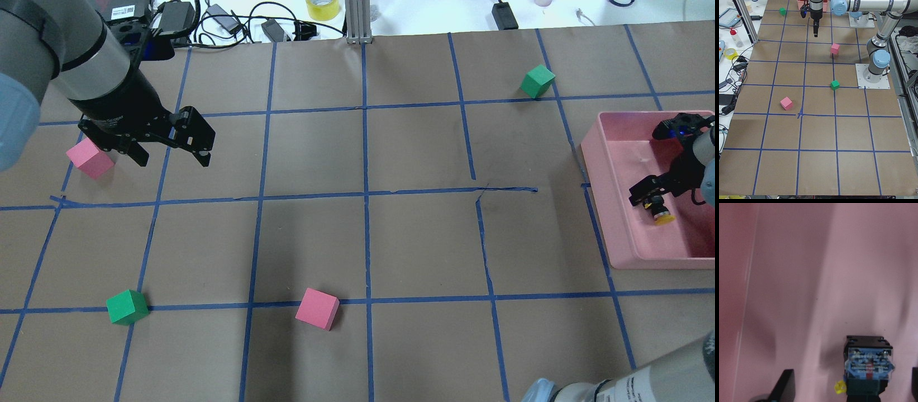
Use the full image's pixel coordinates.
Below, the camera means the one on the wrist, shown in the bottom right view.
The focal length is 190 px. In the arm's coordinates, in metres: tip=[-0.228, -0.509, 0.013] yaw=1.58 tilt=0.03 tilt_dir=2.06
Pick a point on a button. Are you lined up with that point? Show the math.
Button: pixel (869, 369)
Where the gripper would land: (851, 372)
Offset right in the image: about 0.011 m
Offset up in the image: about 0.011 m
Image right, in the arm's axes = (cos(yaw), sin(yaw)) = (cos(1.58), sin(1.58)) = (-0.009, 1.000)
Image up, in the arm's axes = (-sin(yaw), cos(yaw)) = (-1.000, -0.009)
Move = offset right * image right + offset up * image up = 0.011 * (-0.009, 1.000) + 0.011 * (-1.000, -0.009) = (-0.011, 0.011) m
Goal = tip + move = (-0.228, -0.509) + (-0.011, 0.011) = (-0.239, -0.498) m
Length of the move = sqrt((-0.011)^2 + 0.011^2) = 0.016 m
Lined up (within 0.02 m)? 0.016 < 0.02, so yes
